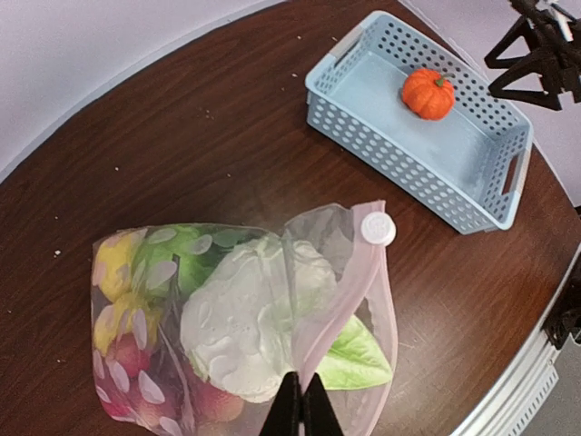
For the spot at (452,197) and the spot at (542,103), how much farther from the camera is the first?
Approximately 10.3 cm
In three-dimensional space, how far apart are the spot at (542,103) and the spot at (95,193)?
Approximately 52.7 cm
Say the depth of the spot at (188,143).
Approximately 36.6 cm
